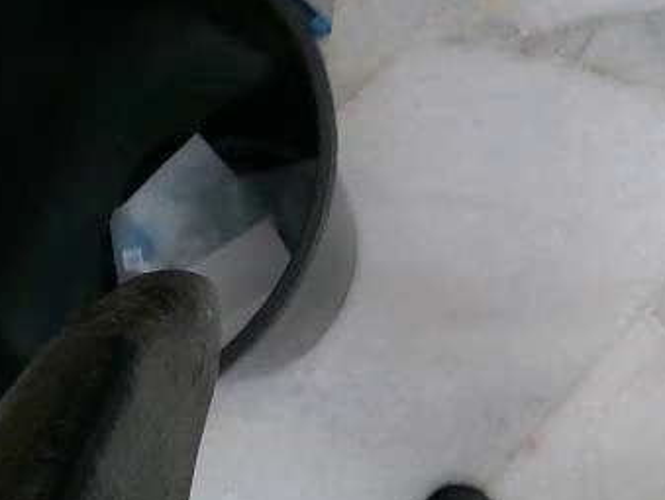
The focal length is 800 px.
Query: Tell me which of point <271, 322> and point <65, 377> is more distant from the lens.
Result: Point <271, 322>.
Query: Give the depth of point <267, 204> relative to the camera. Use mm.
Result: 718 mm.
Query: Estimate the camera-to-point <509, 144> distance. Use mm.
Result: 685 mm.
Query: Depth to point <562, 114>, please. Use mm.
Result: 682 mm.
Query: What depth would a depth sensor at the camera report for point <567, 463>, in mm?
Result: 641 mm.
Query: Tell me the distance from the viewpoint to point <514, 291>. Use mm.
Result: 667 mm.
